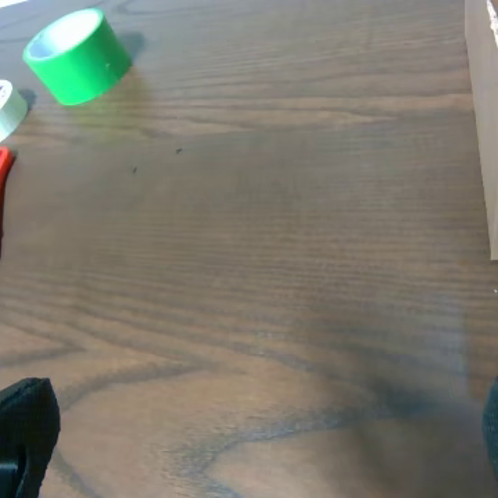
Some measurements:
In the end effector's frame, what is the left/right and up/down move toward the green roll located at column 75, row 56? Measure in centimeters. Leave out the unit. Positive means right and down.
(-17.6, -6.1)
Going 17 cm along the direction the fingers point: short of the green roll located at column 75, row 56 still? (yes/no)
Yes
